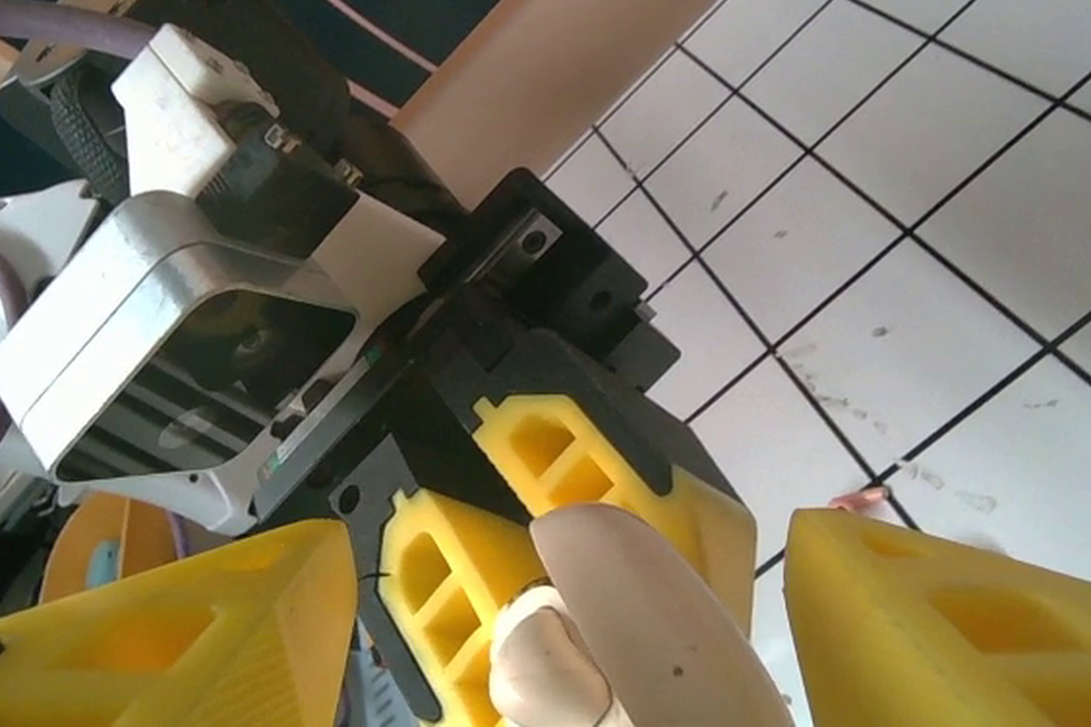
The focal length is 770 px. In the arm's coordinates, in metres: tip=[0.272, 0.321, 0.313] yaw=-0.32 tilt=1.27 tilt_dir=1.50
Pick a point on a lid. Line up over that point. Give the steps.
Lid: pixel (674, 621)
Spot straight below the gripper: (624, 580)
Gap right in the picture ≈ 0.006 m
Gap up in the picture ≈ -0.005 m
Picture right, in the arm's axes = (cos(yaw), sin(yaw)) = (cos(-0.32), sin(-0.32)) = (0.949, -0.315)
Picture up, in the arm's axes = (-sin(yaw), cos(yaw)) = (0.315, 0.949)
Move = gap right * picture right + gap up * picture up = 0.006 * (0.949, -0.315) + (-0.005) * (0.315, 0.949) = (0.004, -0.007) m
Goal = tip + move = (0.272, 0.321) + (0.004, -0.007) = (0.276, 0.314) m
Length of the move = sqrt(0.004^2 + (-0.007)^2) = 0.008 m
Lined up before moving (within 0.02 m)? 0.008 < 0.02, so yes
